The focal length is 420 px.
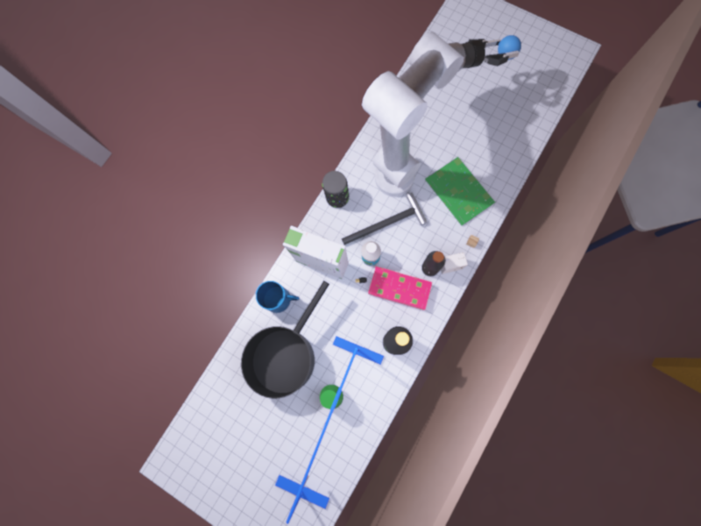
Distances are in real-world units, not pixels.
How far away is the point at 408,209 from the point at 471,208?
206mm

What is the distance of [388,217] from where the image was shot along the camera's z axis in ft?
4.463

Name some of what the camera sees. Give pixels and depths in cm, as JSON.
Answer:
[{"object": "hammer", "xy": [390, 220], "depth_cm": 135.4}, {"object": "jar", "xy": [336, 189], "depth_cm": 126.8}, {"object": "ball", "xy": [509, 45], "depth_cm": 122.7}, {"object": "bottle", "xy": [399, 340], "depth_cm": 100.3}]

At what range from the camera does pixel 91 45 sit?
228.8 centimetres

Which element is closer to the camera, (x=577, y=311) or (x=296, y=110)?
(x=577, y=311)

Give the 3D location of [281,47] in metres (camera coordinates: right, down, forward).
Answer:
(-0.365, -1.143, 2.237)

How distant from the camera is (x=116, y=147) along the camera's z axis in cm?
215.1

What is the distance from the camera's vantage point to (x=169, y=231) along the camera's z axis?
204.3cm

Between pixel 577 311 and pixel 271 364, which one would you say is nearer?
pixel 271 364

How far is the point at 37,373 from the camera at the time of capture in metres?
1.924

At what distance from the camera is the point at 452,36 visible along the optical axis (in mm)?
1518

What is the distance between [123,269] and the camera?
6.600 ft

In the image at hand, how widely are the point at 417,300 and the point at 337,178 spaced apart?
1.453 feet

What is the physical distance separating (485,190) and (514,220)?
0.673 meters

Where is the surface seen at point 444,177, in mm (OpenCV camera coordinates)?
(312, -283, 1393)

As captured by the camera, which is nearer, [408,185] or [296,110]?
[408,185]

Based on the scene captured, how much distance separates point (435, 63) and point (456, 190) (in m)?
0.435

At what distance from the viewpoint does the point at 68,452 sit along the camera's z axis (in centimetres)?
184.4
